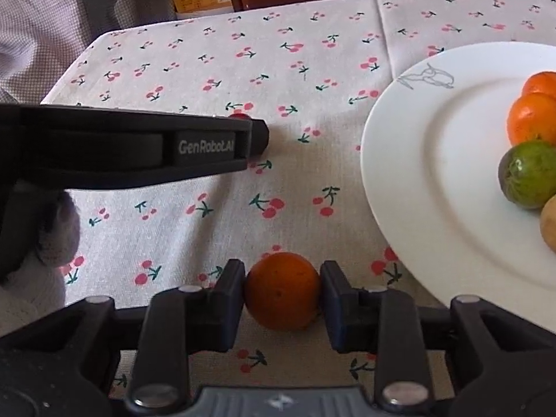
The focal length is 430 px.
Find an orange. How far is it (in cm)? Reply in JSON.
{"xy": [281, 298], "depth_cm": 12.6}
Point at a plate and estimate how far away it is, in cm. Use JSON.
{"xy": [406, 186], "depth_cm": 18.0}
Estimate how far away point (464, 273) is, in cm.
14.5
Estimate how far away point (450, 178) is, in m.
0.19
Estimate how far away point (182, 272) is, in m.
0.18
